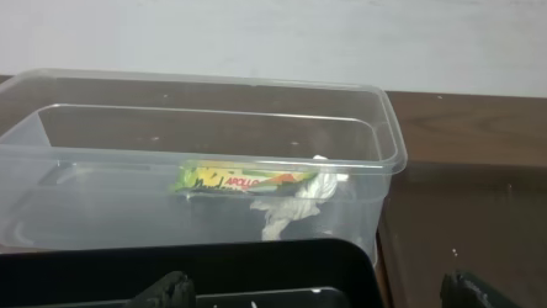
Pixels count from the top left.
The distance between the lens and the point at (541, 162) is 0.43m.
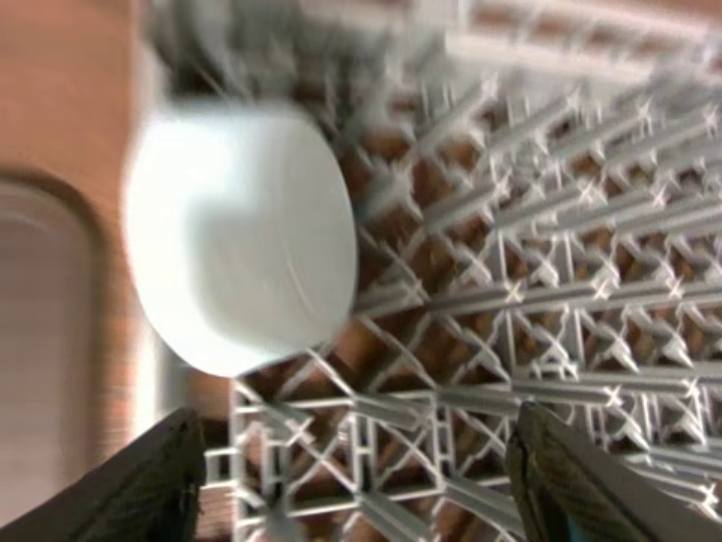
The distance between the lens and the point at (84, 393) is 0.25m.
